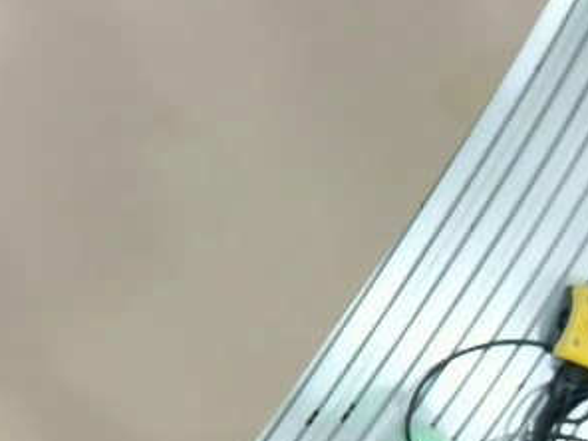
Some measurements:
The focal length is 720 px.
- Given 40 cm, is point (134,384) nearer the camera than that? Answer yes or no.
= no
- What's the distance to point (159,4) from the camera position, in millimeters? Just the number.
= 638
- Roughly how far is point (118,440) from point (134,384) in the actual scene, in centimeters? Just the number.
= 5.8
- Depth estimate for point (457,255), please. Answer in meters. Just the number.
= 0.778
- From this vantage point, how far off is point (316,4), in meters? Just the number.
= 0.638
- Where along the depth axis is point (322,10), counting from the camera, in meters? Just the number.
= 0.638
